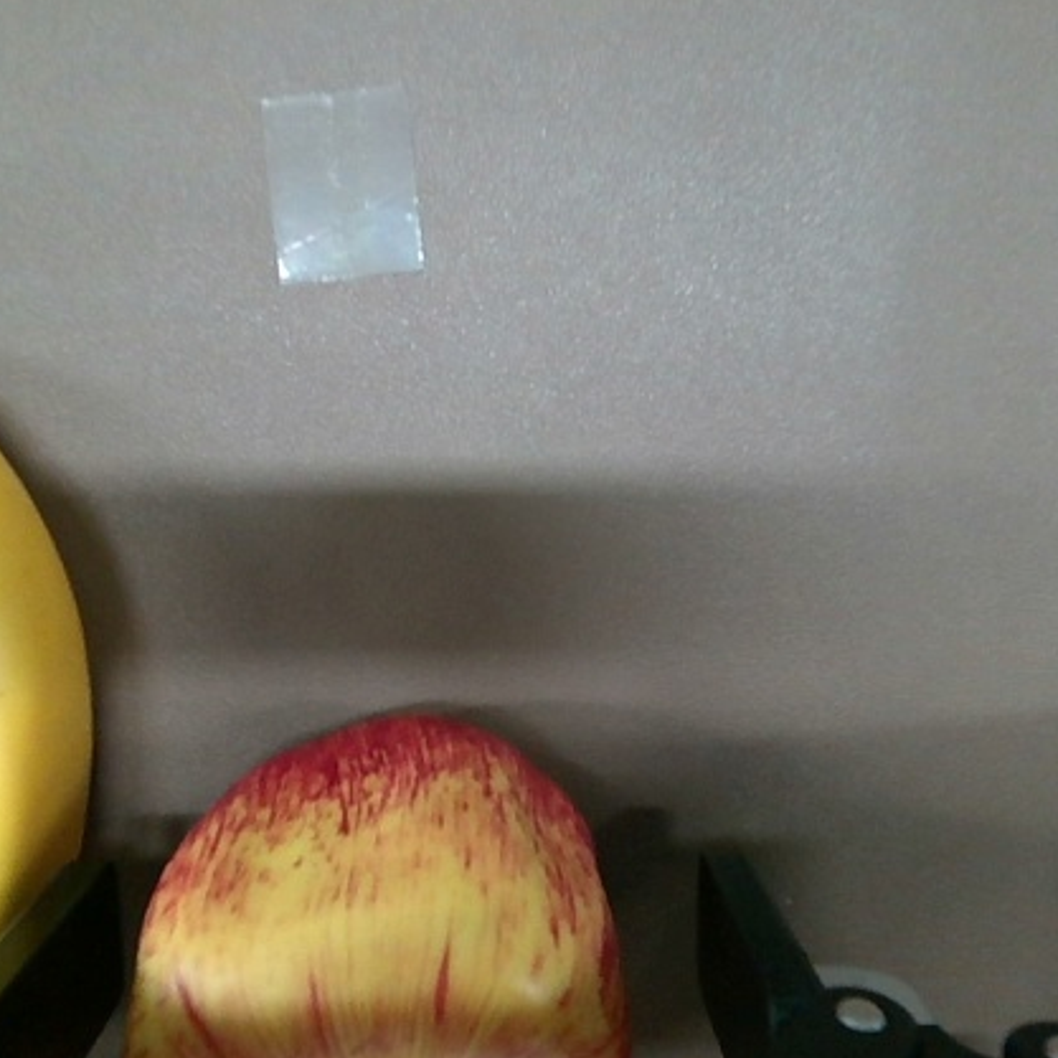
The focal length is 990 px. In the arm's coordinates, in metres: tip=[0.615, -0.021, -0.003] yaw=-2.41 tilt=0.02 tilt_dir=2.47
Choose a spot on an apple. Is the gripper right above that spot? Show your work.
Apple: at (384, 914)
Spot straight below the gripper: (415, 880)
Offset right in the picture ≈ 0.000 m
Offset up in the picture ≈ 0.022 m (measured in the arm's xy plane; from this camera angle, the point appears below the landing spot)
Picture right, in the arm's axes = (cos(yaw), sin(yaw)) = (cos(-2.41), sin(-2.41)) = (-0.744, -0.668)
Picture up, in the arm's axes = (-sin(yaw), cos(yaw)) = (0.668, -0.744)
Move = offset right × picture right + offset up × picture up = 0.000 × (-0.744, -0.668) + 0.022 × (0.668, -0.744) = (0.015, -0.016) m
New position = tip + move = (0.615, -0.021) + (0.015, -0.016) = (0.630, -0.037) m
Length of the move = √(0.015² + (-0.016)²) = 0.022 m
Lined up (within 0.02 m)? 0.022 ≥ 0.02, so no
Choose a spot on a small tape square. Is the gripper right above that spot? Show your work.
Small tape square: at (346, 186)
Spot straight below the gripper: (415, 880)
Offset right in the picture ≈ -0.008 m
Offset up in the picture ≈ 0.114 m
Picture right, in the arm's axes = (cos(yaw), sin(yaw)) = (cos(-2.41), sin(-2.41)) = (-0.744, -0.668)
Picture up, in the arm's axes = (-sin(yaw), cos(yaw)) = (0.668, -0.744)
Move = offset right × picture right + offset up × picture up = -0.008 × (-0.744, -0.668) + 0.114 × (0.668, -0.744) = (0.082, -0.079) m
New position = tip + move = (0.615, -0.021) + (0.082, -0.079) = (0.697, -0.100) m
Length of the move = √(0.082² + (-0.079)²) = 0.114 m
Lined up (within 0.02 m)? 0.114 ≥ 0.02, so no
